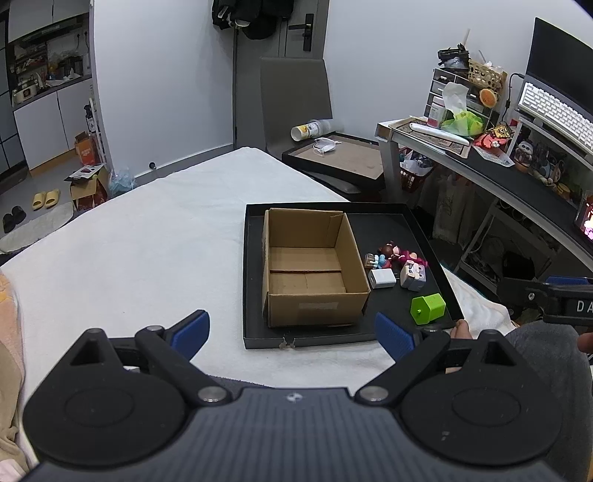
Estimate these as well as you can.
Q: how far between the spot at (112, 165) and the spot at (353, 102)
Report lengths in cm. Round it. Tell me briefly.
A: Straight line: 137 centimetres.
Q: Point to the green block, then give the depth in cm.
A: (428, 309), 42 centimetres
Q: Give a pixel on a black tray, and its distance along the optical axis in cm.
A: (256, 334), 42 centimetres
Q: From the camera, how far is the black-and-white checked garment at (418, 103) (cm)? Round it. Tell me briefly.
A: I can't find the black-and-white checked garment in this picture.
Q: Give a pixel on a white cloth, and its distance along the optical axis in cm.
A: (148, 237), 57 centimetres
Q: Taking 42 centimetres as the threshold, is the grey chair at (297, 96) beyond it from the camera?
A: Yep
